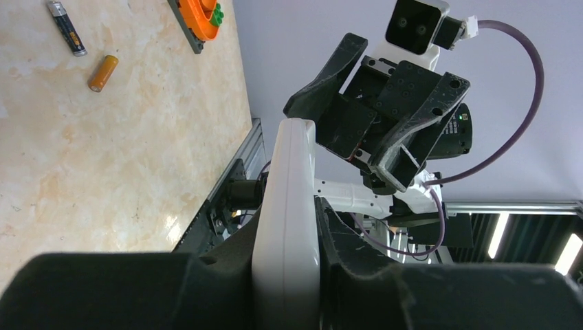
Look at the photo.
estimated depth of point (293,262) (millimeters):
68
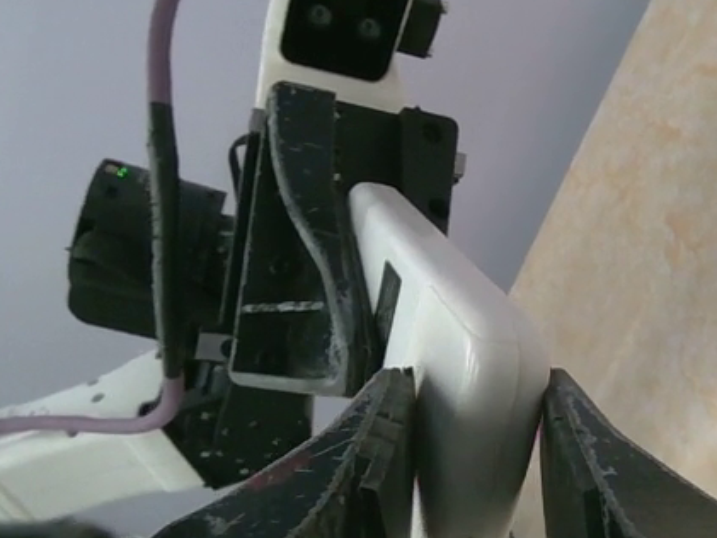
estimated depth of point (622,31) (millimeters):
689
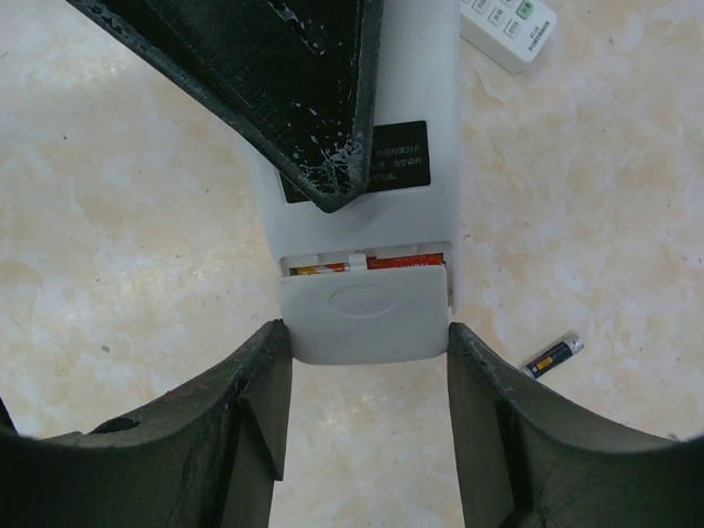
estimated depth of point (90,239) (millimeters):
258
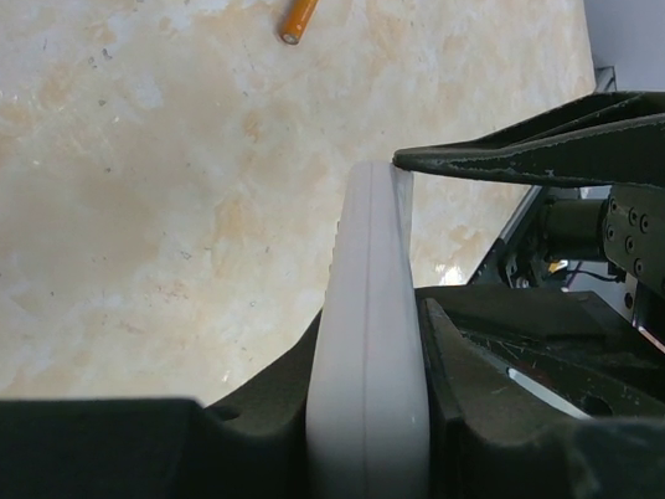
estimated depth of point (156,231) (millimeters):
238
